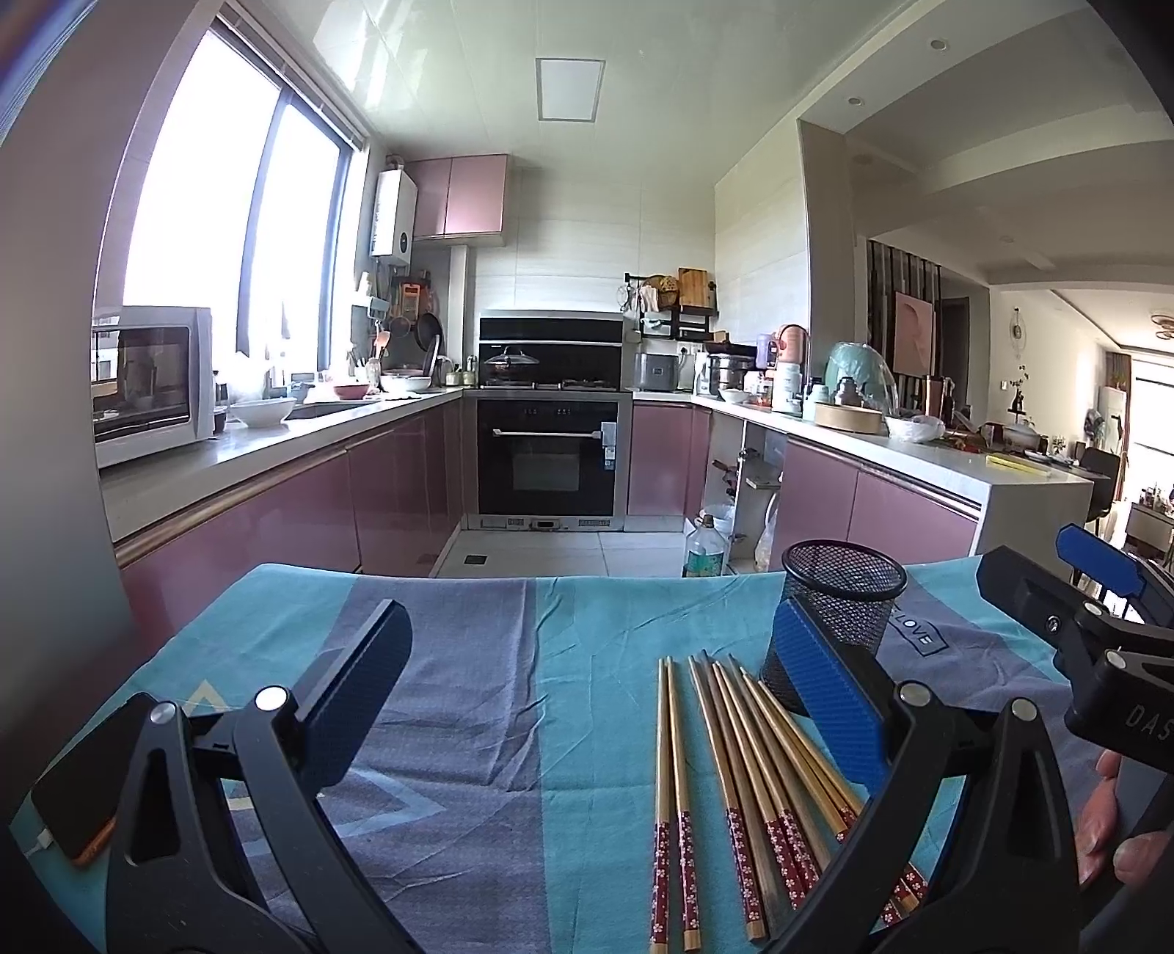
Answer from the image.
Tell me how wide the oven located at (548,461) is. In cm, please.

roughly 82.4 centimetres

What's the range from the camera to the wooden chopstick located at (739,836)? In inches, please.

It's roughly 6.0 inches from the lens.

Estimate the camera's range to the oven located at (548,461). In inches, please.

Depth: 94.0 inches.

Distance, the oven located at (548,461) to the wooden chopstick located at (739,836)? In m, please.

Roughly 2.266 metres.

